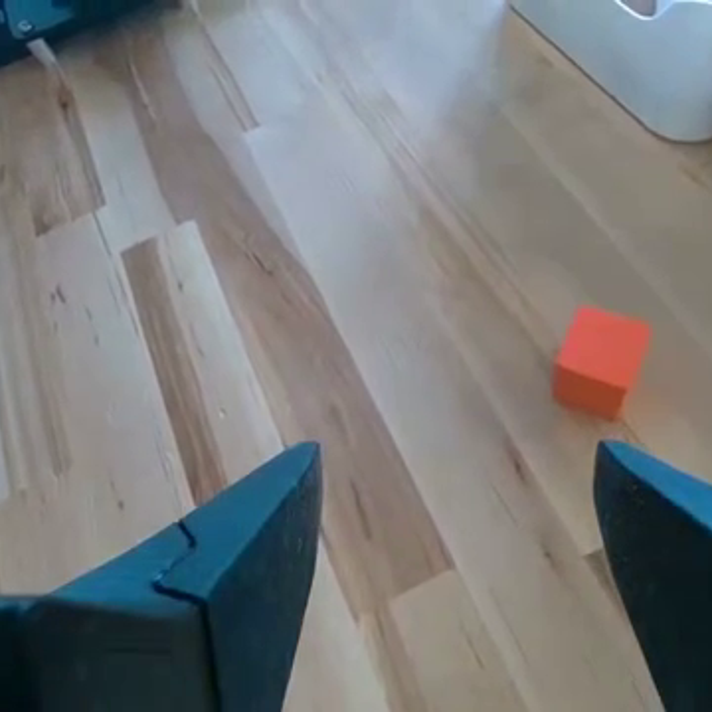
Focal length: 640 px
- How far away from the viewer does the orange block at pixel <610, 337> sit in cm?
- 24.8 cm
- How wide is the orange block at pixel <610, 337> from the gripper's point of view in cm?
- 3.0 cm
